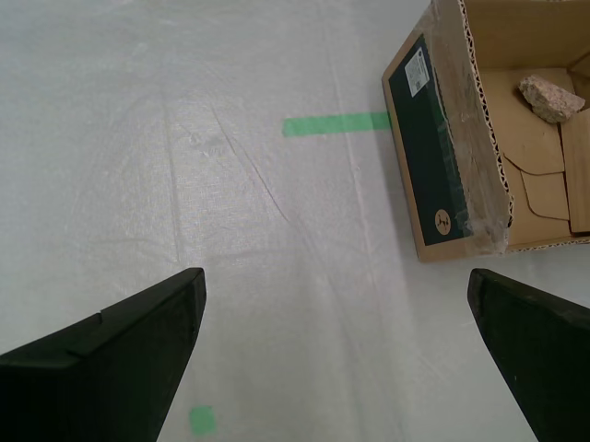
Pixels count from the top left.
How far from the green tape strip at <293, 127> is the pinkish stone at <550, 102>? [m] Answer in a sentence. I'd say 0.271 m.
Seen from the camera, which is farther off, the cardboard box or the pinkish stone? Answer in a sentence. The pinkish stone sits farther back.
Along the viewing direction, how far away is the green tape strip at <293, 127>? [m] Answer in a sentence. It's about 0.351 m away.
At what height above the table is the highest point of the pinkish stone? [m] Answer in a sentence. It reaches 0.036 m.
